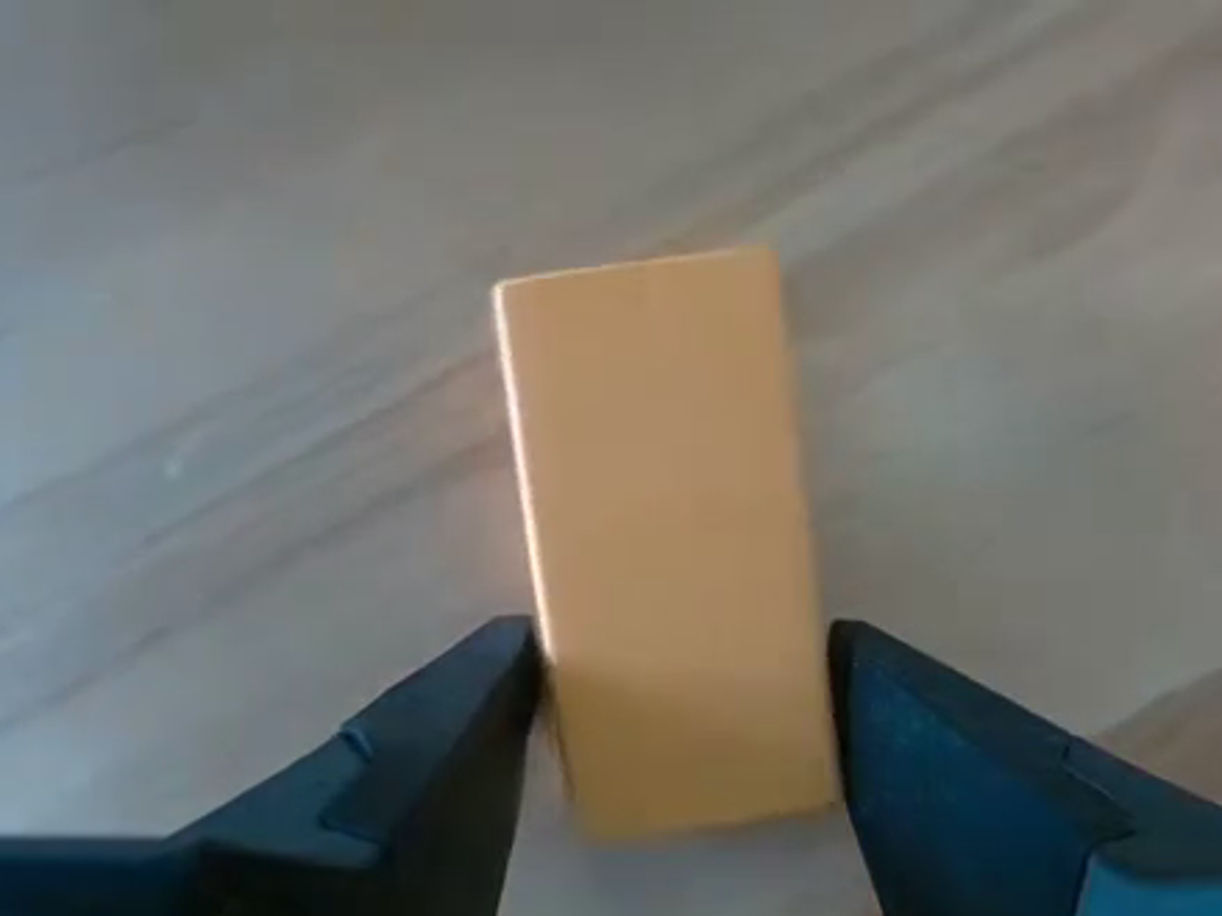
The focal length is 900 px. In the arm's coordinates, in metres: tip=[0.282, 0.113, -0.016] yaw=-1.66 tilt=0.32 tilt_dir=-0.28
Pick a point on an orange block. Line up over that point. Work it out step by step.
Orange block: at (663, 530)
Where the gripper would land: (690, 666)
Gap right in the image ~ -0.006 m
Gap up in the image ~ 0.018 m
Image right, in the arm's axes = (cos(yaw), sin(yaw)) = (cos(-1.66), sin(-1.66)) = (-0.089, -0.996)
Image up, in the arm's axes = (-sin(yaw), cos(yaw)) = (0.996, -0.089)
Move = gap right * image right + gap up * image up = -0.006 * (-0.089, -0.996) + 0.018 * (0.996, -0.089) = (0.018, 0.004) m
Target = tip + move = (0.282, 0.113) + (0.018, 0.004) = (0.300, 0.117) m
Length of the move = sqrt(0.018**2 + 0.004**2) = 0.018 m
Already lined up (within 0.02 m)? 0.018 < 0.02, so yes
